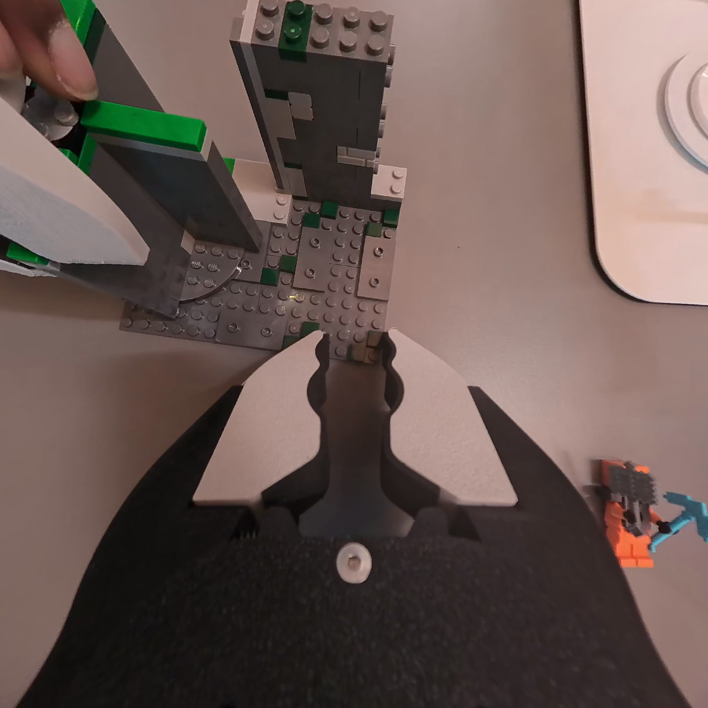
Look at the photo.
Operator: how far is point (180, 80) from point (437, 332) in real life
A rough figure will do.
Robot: 20 centimeters
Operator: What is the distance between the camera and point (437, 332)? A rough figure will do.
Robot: 15 centimeters
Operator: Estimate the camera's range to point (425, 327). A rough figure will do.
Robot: 15 centimeters
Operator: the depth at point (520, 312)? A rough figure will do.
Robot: 16 centimeters
